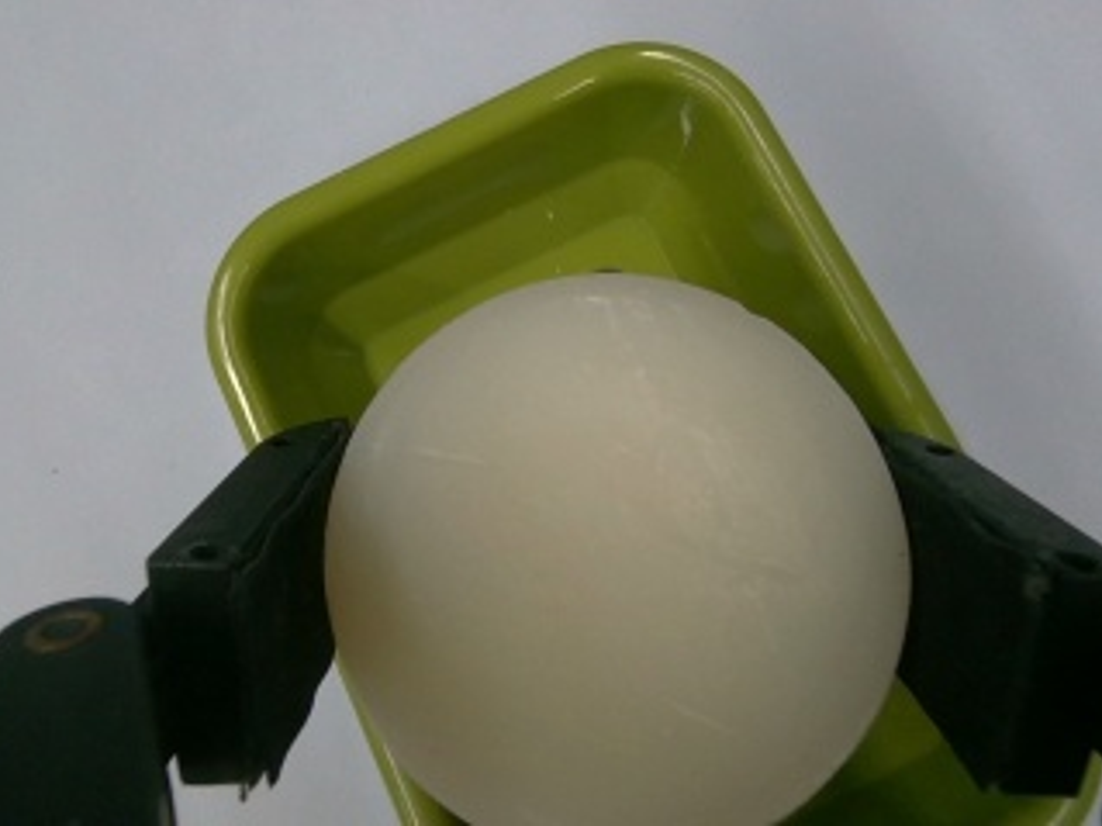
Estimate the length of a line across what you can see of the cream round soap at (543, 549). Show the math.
True size ≈ 6.1 cm
Opposite edges: (329, 549), (906, 549)
Apparent size = 906 − 329 = 577 px
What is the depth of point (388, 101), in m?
0.158
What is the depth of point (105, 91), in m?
0.165
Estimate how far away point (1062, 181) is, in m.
0.144
